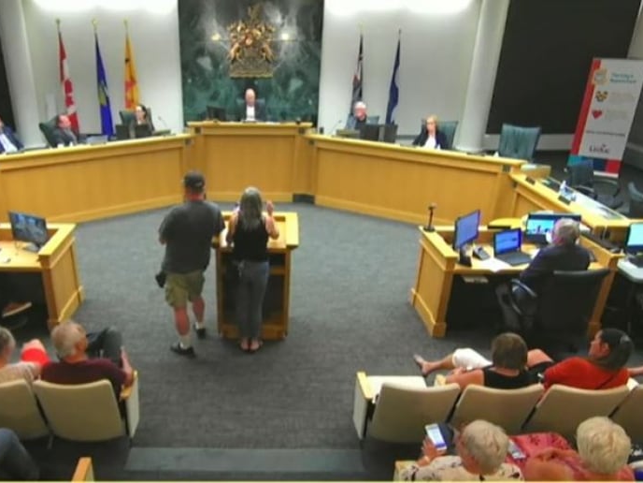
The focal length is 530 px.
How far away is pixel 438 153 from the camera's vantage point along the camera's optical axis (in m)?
6.71

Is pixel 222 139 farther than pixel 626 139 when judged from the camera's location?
No

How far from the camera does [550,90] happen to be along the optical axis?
10.3 meters

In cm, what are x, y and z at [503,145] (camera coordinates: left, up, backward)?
(-276, 145, -813)

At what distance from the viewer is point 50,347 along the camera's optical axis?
4.27 m

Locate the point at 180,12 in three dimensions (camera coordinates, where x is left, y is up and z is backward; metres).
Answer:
(2.42, 3.94, -9.17)

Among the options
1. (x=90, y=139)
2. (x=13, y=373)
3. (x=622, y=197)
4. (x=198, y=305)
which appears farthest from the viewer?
(x=622, y=197)

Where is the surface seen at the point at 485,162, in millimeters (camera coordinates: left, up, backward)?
(-1981, 954, -6467)

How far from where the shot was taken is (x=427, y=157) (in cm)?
680

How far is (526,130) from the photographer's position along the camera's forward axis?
7.88m

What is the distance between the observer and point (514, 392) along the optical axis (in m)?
2.84

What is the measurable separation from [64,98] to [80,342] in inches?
317

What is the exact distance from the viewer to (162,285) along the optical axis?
13.1ft

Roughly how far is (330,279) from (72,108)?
21.1 ft

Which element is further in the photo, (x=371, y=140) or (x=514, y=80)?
(x=514, y=80)

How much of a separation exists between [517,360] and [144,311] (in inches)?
130

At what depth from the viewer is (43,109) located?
9487 mm

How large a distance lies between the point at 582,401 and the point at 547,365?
0.61m

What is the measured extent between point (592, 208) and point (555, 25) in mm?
6007

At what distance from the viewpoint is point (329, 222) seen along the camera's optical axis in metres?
7.10

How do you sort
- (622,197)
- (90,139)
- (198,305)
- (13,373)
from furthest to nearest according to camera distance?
(622,197)
(90,139)
(198,305)
(13,373)

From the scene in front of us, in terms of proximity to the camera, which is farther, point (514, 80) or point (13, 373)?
point (514, 80)

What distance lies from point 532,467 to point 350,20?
8.69 metres
